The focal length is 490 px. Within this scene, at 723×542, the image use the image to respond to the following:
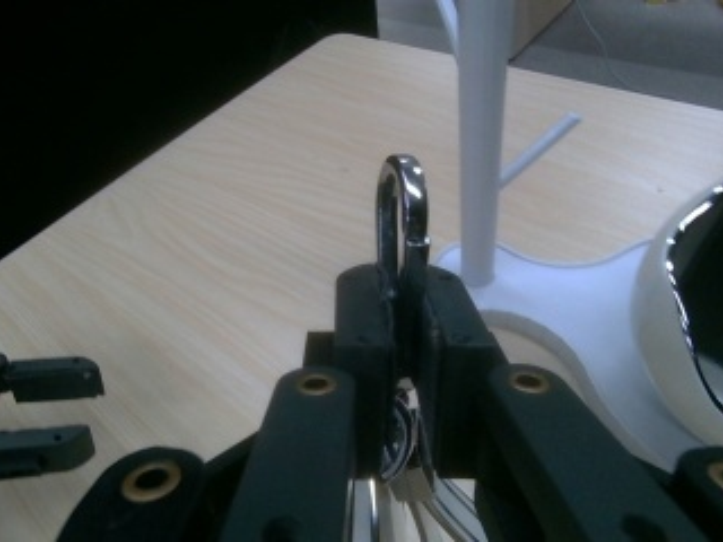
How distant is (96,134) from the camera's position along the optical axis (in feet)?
3.584

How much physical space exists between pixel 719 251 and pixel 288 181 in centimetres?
30.4

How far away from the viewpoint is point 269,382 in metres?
0.291

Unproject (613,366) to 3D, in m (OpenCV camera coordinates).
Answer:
(0.127, 0.049, 0.251)

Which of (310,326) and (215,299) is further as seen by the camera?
(215,299)

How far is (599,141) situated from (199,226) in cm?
32.5

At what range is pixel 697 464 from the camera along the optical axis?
57mm

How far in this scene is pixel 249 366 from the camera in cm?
30.0

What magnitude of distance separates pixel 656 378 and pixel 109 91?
1188mm

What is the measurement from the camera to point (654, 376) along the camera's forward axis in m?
0.214

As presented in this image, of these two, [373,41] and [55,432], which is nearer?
[55,432]

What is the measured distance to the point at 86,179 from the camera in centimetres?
112.3

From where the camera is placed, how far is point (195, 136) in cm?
48.4

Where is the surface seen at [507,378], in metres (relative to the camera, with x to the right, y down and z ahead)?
(0.021, 0.015, 0.071)

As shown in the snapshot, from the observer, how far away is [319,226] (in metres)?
0.373

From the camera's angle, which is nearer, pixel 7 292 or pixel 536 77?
pixel 7 292

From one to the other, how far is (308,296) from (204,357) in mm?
77
